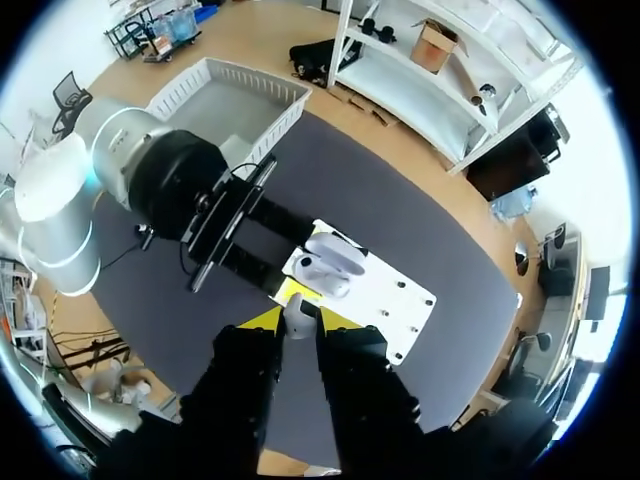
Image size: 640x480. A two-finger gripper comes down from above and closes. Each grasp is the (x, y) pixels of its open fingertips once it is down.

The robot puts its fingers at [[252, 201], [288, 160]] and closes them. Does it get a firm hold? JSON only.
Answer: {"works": true}

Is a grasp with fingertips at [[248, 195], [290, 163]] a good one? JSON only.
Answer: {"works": true}

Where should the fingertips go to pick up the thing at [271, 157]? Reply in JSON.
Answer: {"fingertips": [[252, 165], [288, 194]]}

